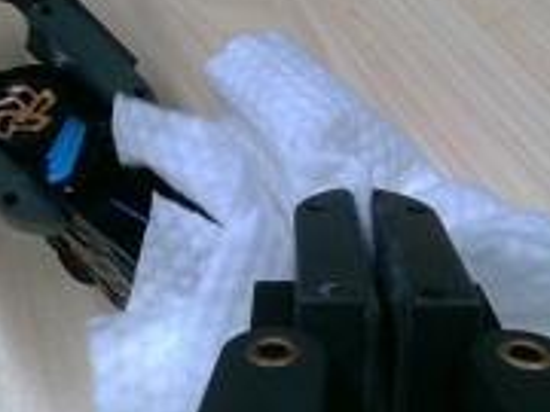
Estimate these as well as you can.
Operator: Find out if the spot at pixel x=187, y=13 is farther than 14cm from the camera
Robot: yes
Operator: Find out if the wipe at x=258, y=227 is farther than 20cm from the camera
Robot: no
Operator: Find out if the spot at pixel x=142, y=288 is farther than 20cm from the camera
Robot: no
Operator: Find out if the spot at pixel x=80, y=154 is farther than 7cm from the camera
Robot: yes
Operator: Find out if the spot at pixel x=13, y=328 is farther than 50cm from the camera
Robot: no
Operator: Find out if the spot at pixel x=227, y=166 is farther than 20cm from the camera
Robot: no
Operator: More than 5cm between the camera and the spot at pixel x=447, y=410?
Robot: yes
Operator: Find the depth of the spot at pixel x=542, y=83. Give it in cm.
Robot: 23.4cm, roughly.
